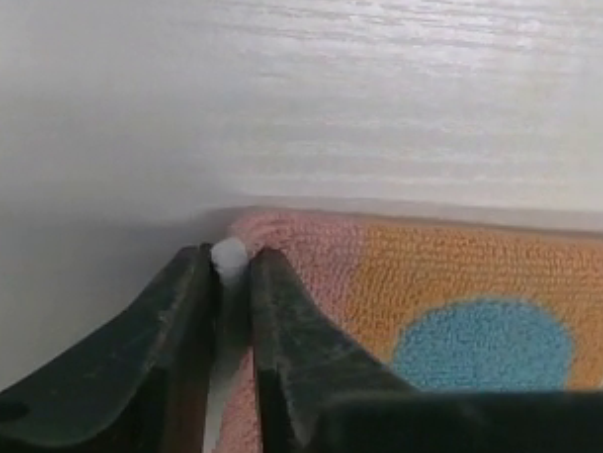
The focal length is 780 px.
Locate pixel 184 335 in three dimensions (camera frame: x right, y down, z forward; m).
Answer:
(-0.016, 0.015, 0.107)

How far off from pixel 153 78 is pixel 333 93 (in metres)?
0.035

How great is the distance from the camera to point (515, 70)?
6.21 inches

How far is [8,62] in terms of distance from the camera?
129mm

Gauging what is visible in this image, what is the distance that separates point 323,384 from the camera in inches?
3.26

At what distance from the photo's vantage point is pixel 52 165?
0.448 feet

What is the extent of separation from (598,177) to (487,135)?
0.097ft

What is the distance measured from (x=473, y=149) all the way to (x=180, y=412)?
86 millimetres

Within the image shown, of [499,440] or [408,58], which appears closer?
[499,440]

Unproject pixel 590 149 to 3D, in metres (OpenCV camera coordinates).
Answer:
(0.062, -0.017, 0.168)

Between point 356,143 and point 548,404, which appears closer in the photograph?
point 548,404

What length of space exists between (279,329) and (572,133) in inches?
3.75

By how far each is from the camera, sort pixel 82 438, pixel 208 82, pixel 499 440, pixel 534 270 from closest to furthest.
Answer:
pixel 499 440, pixel 82 438, pixel 208 82, pixel 534 270

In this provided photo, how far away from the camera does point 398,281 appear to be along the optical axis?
0.155m

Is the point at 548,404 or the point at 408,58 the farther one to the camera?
the point at 408,58

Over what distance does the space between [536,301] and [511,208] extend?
0.065ft

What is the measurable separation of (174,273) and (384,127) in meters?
0.054

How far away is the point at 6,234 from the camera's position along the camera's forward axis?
0.452 ft

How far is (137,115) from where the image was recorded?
139 millimetres

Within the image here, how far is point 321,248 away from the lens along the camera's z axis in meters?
0.151

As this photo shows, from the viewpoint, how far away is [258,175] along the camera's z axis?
0.148 m

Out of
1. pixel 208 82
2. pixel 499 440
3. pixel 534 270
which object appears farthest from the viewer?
pixel 534 270

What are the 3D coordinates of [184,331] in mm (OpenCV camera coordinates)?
(-16, 14, 107)
